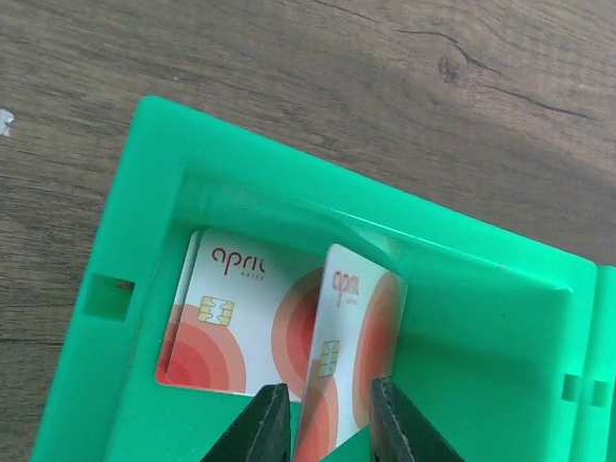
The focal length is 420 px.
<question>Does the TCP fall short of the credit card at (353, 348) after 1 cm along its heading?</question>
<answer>Yes</answer>
